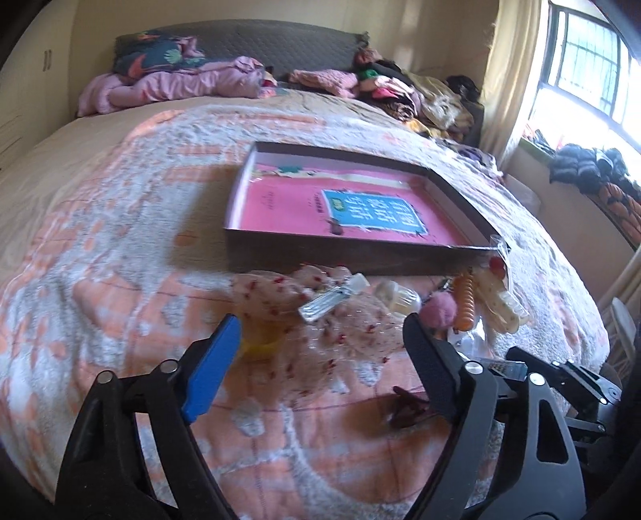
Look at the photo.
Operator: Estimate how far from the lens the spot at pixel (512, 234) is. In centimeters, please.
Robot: Looks like 35.4 cm.
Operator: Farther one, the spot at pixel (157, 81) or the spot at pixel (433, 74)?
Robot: Probably the spot at pixel (433, 74).
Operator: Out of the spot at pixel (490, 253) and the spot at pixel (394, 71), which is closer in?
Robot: The closer one is the spot at pixel (490, 253).
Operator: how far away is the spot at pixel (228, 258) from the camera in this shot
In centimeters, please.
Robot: Looks like 17.4 cm.
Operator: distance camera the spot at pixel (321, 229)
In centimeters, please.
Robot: It's 24.2 cm away.
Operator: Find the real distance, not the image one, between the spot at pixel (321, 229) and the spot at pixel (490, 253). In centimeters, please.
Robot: Around 18.1 cm.
